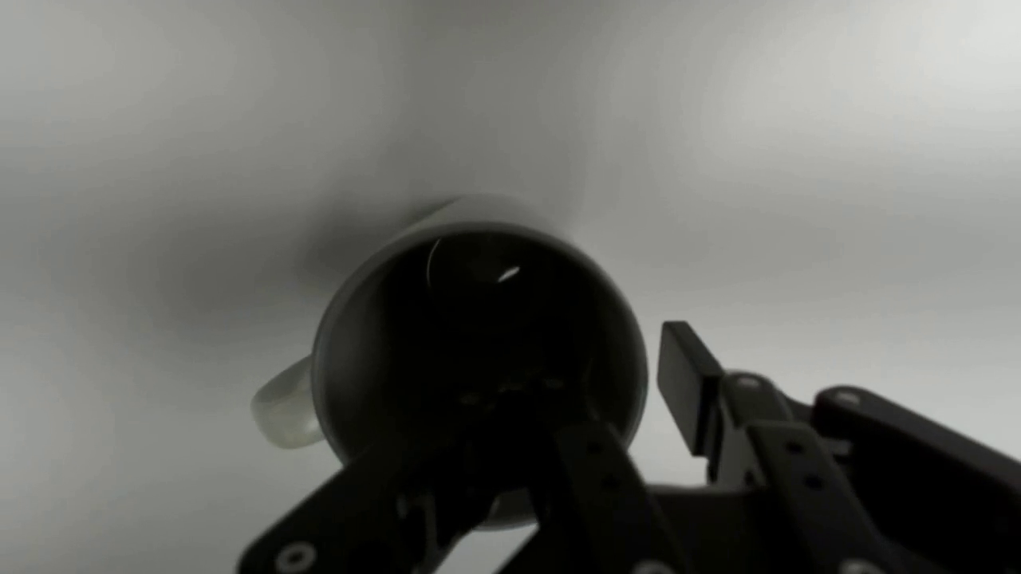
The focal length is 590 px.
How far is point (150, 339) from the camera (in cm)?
26.6
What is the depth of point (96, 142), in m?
0.24
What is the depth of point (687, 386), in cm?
14.4
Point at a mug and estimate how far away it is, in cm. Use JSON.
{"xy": [416, 353], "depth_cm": 22.1}
